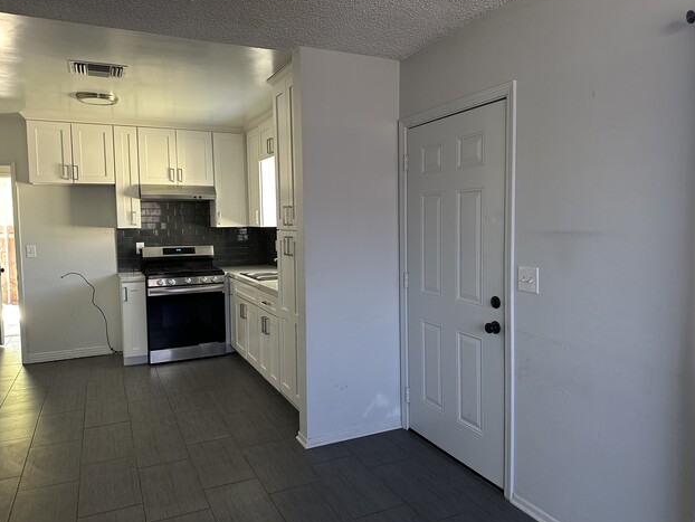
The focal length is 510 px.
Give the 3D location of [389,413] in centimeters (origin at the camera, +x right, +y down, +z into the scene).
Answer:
(27, 99, 331)

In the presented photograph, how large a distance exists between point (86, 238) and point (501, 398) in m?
4.44

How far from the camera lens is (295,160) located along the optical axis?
3064 mm

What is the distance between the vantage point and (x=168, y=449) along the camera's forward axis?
123 inches

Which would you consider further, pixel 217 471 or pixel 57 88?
pixel 57 88

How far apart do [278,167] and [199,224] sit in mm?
2520

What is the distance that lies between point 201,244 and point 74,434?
2685mm

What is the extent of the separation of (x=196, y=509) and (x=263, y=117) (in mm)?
3423

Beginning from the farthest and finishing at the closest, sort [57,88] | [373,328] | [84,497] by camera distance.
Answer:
[57,88], [373,328], [84,497]

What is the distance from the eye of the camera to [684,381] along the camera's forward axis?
5.62ft

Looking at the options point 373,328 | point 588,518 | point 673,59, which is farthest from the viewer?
point 373,328

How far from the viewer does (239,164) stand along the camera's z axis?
542 cm

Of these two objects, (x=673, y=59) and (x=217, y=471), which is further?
(x=217, y=471)

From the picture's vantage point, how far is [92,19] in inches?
97.0

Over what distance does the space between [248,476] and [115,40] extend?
2559 millimetres

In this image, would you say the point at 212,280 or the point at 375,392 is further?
the point at 212,280

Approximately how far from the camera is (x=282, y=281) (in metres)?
3.51

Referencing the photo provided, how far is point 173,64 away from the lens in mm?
3288

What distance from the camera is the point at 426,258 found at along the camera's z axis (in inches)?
119

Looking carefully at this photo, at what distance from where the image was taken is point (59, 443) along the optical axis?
10.5 ft

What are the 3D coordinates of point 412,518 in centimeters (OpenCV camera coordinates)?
(30, 120, 238)

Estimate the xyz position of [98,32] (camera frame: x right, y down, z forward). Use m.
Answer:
(-1.36, -1.25, 2.75)

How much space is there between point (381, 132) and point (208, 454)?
2.23 metres
